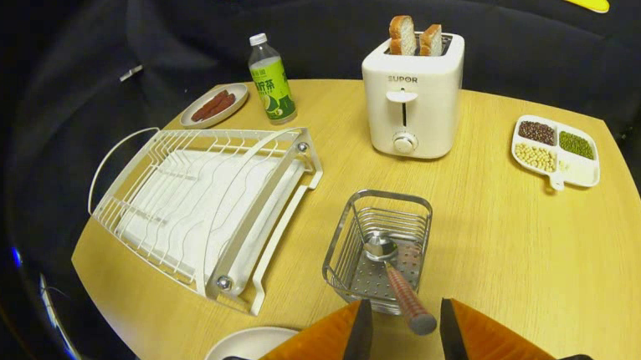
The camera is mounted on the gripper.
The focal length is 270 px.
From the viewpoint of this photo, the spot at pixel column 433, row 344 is 0.192 m away.
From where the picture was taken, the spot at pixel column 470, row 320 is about 0.095 m away.
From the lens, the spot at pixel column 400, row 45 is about 0.317 m away.
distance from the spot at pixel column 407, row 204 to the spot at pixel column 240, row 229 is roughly 0.194 m
